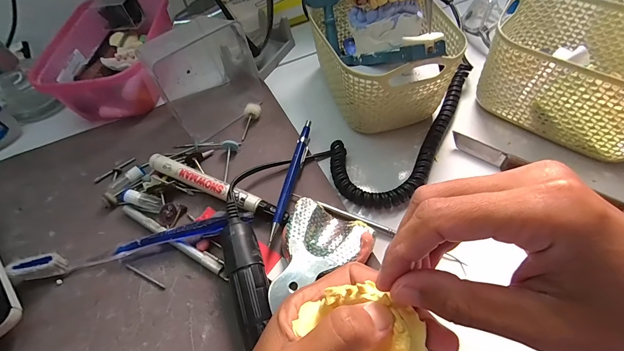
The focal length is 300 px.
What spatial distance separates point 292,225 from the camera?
0.24 m

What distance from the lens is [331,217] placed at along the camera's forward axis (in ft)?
0.85

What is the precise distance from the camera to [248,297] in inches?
8.11

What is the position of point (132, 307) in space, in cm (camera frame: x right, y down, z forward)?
(-13.8, 10.1, 23.3)

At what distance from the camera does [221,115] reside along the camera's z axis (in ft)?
1.13

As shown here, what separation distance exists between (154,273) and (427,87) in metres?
0.28

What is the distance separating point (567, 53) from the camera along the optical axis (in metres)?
0.30

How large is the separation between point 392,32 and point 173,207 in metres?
0.25

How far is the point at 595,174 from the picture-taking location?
276mm

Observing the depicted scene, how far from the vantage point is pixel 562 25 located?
317 mm

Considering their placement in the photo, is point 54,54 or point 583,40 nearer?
point 583,40

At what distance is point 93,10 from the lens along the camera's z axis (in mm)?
393

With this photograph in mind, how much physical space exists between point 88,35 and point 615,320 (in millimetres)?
535

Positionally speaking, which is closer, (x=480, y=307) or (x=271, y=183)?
(x=480, y=307)

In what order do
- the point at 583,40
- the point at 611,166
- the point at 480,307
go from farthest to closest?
1. the point at 583,40
2. the point at 611,166
3. the point at 480,307

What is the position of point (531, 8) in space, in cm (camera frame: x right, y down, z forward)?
(22.8, -17.4, 31.5)

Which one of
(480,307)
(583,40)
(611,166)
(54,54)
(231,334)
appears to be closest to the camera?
(480,307)

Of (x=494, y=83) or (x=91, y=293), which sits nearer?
(x=91, y=293)

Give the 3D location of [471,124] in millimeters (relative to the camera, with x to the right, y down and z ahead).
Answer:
(170, -55, 323)

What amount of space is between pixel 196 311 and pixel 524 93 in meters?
0.34

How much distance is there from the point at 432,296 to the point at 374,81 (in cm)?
17.9

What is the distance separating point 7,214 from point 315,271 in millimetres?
299

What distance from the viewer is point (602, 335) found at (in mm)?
109
